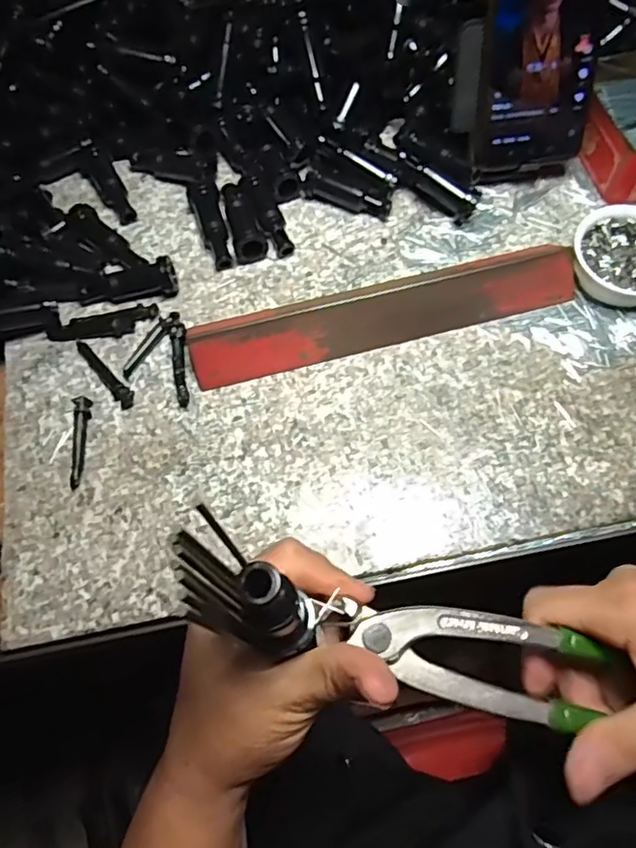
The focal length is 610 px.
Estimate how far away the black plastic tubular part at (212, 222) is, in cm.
43.4
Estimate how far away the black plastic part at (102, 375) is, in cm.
39.2
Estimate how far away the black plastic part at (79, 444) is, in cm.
37.1
